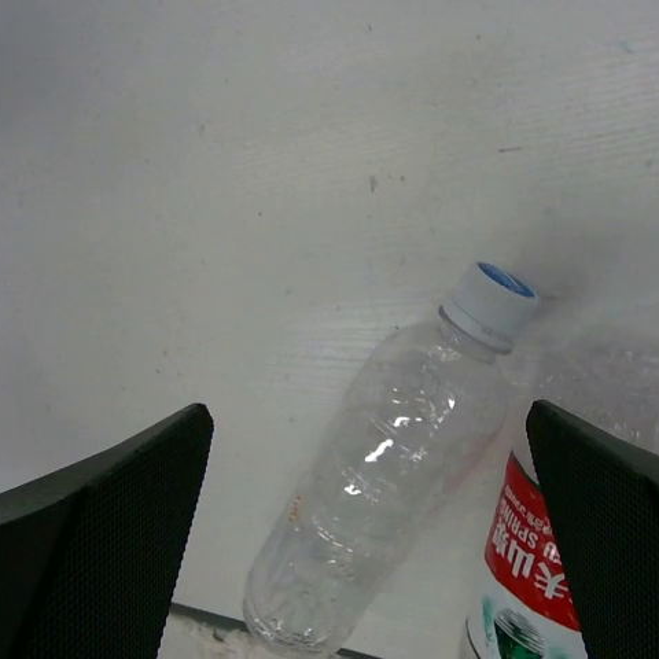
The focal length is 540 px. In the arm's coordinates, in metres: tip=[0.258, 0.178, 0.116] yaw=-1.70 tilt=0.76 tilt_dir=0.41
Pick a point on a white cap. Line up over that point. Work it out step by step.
White cap: pixel (490, 305)
Going straight down, the gripper lands at: (474, 327)
Error right in the picture: about 0.008 m
Error up in the picture: about 0.011 m
Picture right, in the arm's axes = (cos(yaw), sin(yaw)) = (cos(-1.70), sin(-1.70)) = (-0.129, -0.992)
Picture up, in the arm's axes = (-sin(yaw), cos(yaw)) = (0.992, -0.129)
Move = error right * picture right + error up * picture up = 0.008 * (-0.129, -0.992) + 0.011 * (0.992, -0.129) = (0.010, -0.009) m
Target = tip + move = (0.258, 0.178) + (0.010, -0.009) = (0.268, 0.169) m
Length of the move = sqrt(0.010^2 + (-0.009)^2) = 0.013 m
Lined up already (within 0.02 m)? 0.013 < 0.02, so yes
